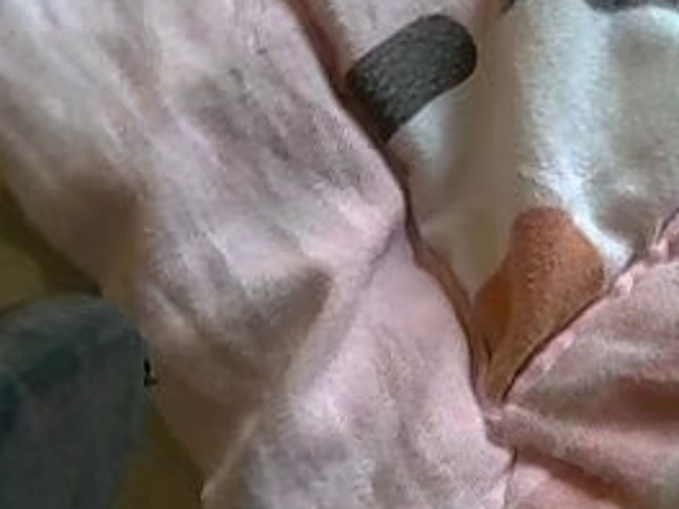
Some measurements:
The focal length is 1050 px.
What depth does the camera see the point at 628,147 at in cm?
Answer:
13.4 cm.
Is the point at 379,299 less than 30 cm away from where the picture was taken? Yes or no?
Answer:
Yes.
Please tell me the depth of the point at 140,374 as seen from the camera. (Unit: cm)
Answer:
10.6 cm.
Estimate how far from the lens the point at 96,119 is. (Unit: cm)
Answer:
14.1 cm.
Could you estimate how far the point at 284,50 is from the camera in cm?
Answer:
14.4 cm.
